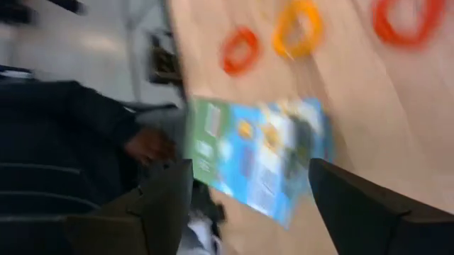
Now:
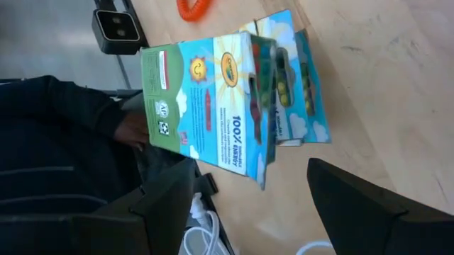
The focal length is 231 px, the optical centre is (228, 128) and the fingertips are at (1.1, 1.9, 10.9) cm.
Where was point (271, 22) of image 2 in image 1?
[303, 103]
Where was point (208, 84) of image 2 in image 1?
[251, 142]
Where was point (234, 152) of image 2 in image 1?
[264, 198]
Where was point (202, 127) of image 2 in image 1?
[240, 173]
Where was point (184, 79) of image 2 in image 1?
[232, 133]
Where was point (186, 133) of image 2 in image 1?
[225, 174]
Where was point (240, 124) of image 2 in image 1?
[273, 176]
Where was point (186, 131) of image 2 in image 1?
[226, 173]
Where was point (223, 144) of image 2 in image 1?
[255, 190]
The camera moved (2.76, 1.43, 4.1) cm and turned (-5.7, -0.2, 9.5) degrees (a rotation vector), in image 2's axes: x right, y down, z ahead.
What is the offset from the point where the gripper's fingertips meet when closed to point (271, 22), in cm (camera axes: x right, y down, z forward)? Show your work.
Match in image 1: (303, 103)
Lens distortion: small
With the camera's turn undone = (303, 103) rotated by (5.7, 0.2, -9.5) degrees = (298, 67)
Disparity in y = 67 - 22 = 45 px
Pixels from centre = 67 - 128 = -61 px
Depth = (focal length * move down - pixels from centre * move ahead) / disparity = (231 * 1.43 - (-61) * 4.1) / 45 = (330.33 - (-250.1)) / 45 = 580.43 / 45 = 12.9 cm
Right of the camera = (x - centre x) * depth / focal length = (271 - 228) * 12.9 / 231 = 2.4 cm
Down from the camera = (y - centre y) * depth / focal length = (22 - 128) * 12.9 / 231 = -5.9 cm
From the fingertips = (right, down, depth) - fingertips = (2.4, -5.9, 12.9) - (1.1, 1.9, 10.9) = (1.3, -7.8, 2.0) cm
If I closed now, would that point be between the fingertips? no
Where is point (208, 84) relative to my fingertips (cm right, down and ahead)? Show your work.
Match in image 1: (251, 142)
Lens distortion: small
With the camera's turn undone = (251, 142) rotated by (5.7, 0.2, -9.5) degrees = (252, 115)
Disparity in x = 252 - 208 = 44 px
Pixels from centre = 252 - 228 = 24 px
Depth = (focal length * move right - pixels from centre * move ahead) / disparity = (231 * 2.76 - 24 * 4.1) / 44 = (637.56 - 98.4) / 44 = 539.16 / 44 = 12.3 cm
Right of the camera = (x - centre x) * depth / focal length = (208 - 228) * 12.3 / 231 = -1.1 cm
Down from the camera = (y - centre y) * depth / focal length = (84 - 128) * 12.3 / 231 = -2.3 cm
From the fingertips = (right, down, depth) - fingertips = (-1.1, -2.3, 12.3) - (1.1, 1.9, 10.9) = (-2.2, -4.2, 1.4) cm
If I closed now, would that point be between the fingertips? no
